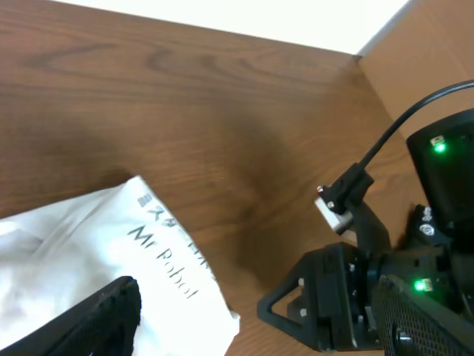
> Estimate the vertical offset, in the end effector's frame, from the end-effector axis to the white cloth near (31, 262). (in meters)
It's 0.084 meters down.
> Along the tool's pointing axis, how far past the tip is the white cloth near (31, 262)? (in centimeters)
11.0 centimeters ahead.
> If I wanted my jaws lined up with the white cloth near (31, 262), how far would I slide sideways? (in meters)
0.165 meters left, approximately.
